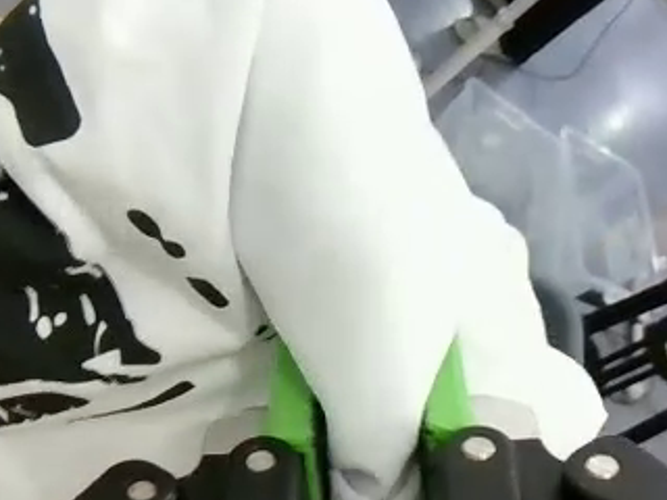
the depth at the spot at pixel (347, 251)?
11.3 centimeters

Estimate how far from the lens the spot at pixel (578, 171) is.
214.9 centimeters

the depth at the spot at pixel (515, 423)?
11.3 centimeters

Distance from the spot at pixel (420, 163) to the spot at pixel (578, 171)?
215.9 centimeters

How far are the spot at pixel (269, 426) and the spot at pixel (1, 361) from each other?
6.1 centimeters

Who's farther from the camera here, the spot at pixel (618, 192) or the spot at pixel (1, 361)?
the spot at pixel (618, 192)

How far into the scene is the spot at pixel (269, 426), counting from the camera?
11.6 centimeters

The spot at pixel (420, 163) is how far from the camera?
11.9 centimeters

